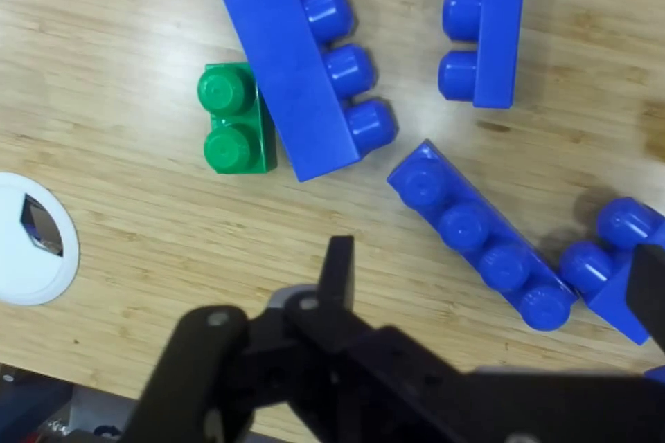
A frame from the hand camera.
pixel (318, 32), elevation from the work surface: 2.6cm
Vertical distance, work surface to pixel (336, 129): 3.2cm
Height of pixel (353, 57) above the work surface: 2.6cm
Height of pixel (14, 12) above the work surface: 0.0cm
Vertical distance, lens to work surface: 29.6cm
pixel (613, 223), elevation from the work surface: 2.3cm
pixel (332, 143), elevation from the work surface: 3.2cm
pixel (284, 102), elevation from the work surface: 3.2cm
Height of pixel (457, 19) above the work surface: 2.5cm
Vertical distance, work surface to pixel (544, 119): 0.0cm
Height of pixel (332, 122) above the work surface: 3.2cm
